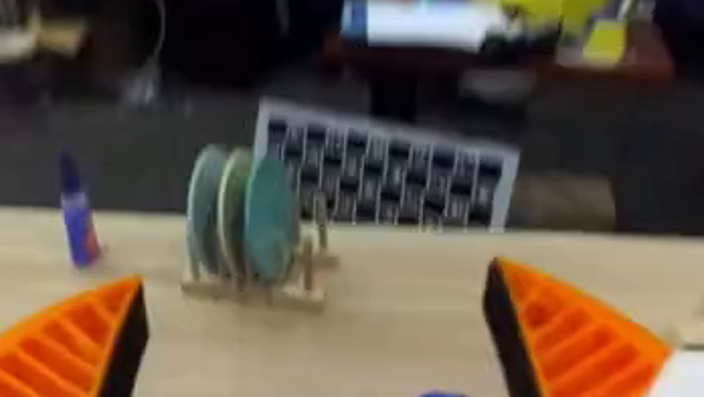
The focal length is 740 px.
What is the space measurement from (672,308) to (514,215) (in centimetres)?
155.1

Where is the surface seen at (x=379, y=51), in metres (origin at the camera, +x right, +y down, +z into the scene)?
(0.051, -0.290, 1.496)

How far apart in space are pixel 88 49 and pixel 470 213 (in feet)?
7.42

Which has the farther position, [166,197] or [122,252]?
[166,197]

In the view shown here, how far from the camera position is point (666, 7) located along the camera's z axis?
3688 mm

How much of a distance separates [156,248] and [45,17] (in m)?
2.97

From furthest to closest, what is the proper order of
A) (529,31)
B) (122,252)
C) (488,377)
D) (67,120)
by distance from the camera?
(67,120) > (529,31) > (122,252) > (488,377)

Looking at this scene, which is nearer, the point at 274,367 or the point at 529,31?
the point at 274,367

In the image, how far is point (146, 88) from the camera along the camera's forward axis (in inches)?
130.14

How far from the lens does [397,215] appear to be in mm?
1719

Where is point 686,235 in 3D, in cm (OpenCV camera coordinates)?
(105.6, 12.2, 242.3)

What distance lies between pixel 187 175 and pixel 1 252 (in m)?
2.04

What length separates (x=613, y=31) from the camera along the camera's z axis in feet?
5.05

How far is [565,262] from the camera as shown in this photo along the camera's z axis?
719mm

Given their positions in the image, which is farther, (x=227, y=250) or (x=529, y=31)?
(x=529, y=31)

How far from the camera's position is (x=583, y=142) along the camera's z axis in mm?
2989

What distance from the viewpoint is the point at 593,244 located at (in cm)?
74.4

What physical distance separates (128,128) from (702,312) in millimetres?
2718

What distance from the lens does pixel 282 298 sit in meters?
0.63

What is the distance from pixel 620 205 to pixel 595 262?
197.2cm

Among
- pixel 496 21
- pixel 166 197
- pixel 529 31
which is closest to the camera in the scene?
pixel 529 31

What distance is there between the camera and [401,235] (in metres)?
0.75

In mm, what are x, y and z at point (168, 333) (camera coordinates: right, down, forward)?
(-153, 113, 605)
